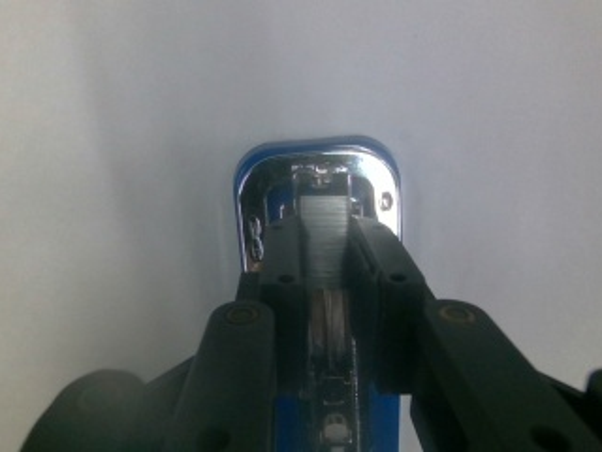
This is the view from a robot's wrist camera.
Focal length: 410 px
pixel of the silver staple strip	x=326, y=219
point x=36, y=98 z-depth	14 cm
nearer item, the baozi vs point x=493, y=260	Not in view
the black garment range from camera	Not in view
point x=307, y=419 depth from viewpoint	12 cm
